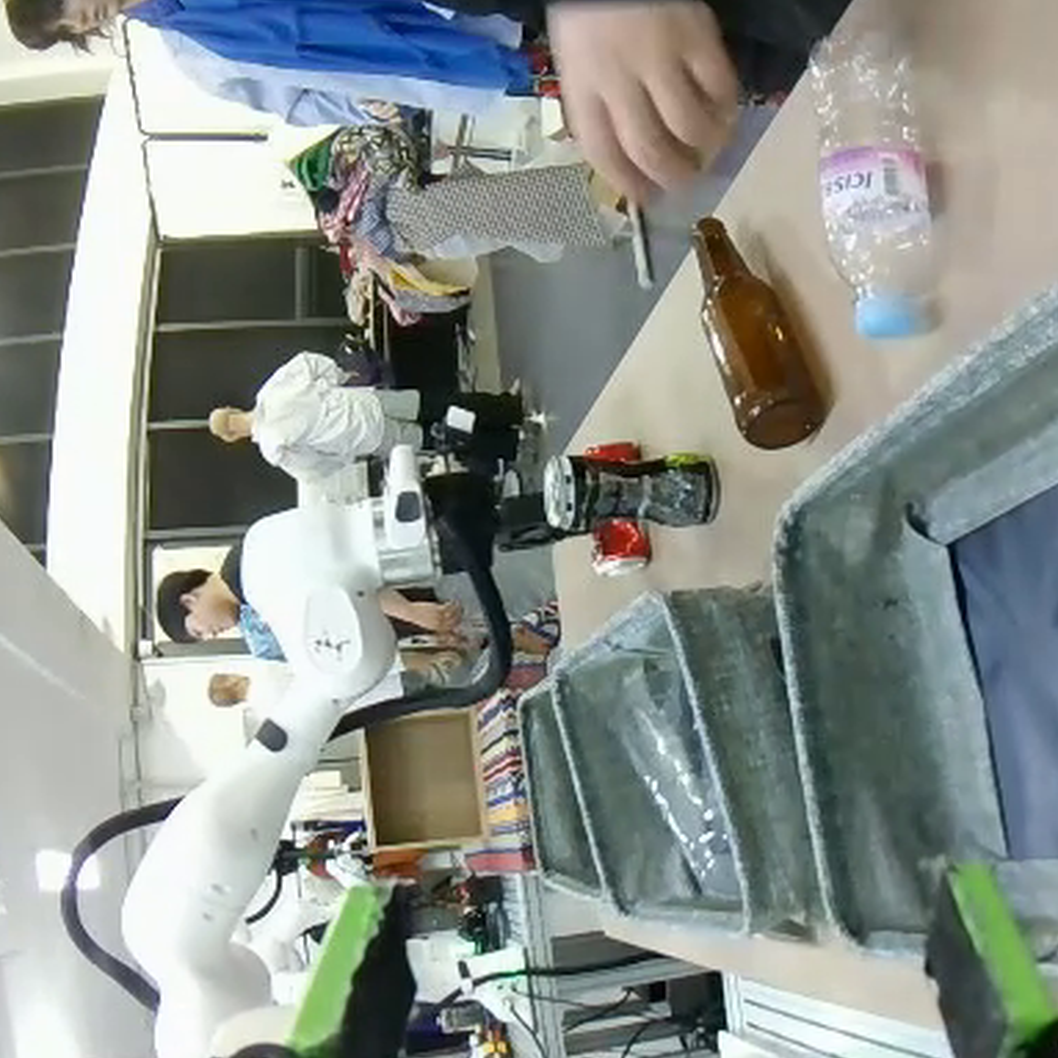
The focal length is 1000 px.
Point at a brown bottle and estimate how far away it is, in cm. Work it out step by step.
Position in the image: (763, 366)
Endpoints: (712, 344), (785, 319)
Size in pixels = √((785 − 712)² + (344 − 319)²) = 77 px
Real size ≈ 5.0 cm
Distance from the camera = focal length × real size / size in pixels = 1000 × 5.0 / 77 = 64.9 cm
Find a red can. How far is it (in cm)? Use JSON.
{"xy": [622, 559], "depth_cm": 97.4}
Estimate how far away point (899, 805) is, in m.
0.48
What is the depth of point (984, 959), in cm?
11.4
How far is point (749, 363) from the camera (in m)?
0.60
